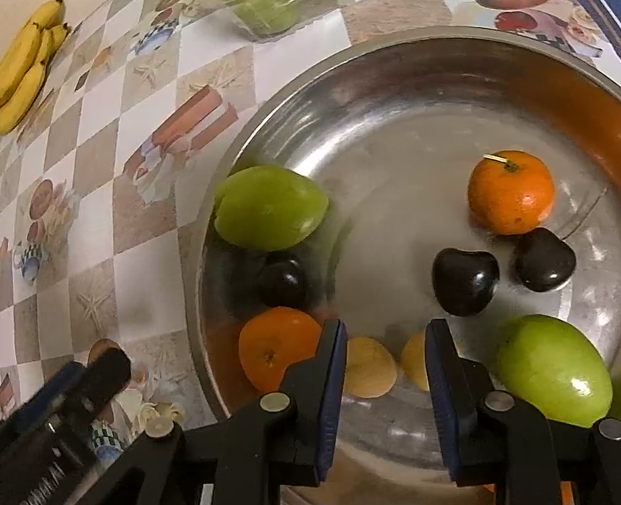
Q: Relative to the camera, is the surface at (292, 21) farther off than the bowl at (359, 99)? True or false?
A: true
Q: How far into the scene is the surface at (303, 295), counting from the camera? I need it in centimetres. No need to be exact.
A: roughly 17 cm
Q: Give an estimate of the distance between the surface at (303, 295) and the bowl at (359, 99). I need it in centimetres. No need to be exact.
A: roughly 10 cm
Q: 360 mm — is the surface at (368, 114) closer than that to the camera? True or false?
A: true
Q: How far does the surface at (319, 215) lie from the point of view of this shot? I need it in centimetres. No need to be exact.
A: roughly 17 cm
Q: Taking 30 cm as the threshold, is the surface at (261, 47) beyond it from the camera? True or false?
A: false
